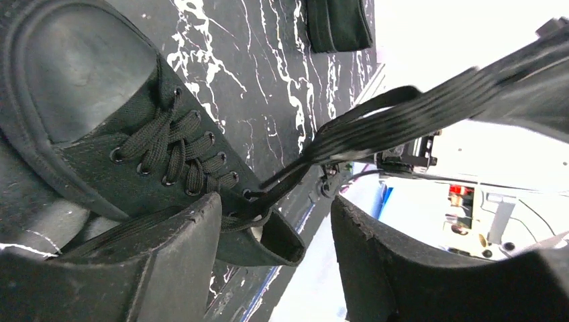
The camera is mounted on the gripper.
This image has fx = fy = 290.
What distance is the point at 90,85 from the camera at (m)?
0.128

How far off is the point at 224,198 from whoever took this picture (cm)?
18.5

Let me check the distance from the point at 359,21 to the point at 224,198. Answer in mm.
289

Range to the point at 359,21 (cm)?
35.1

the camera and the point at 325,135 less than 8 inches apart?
Yes

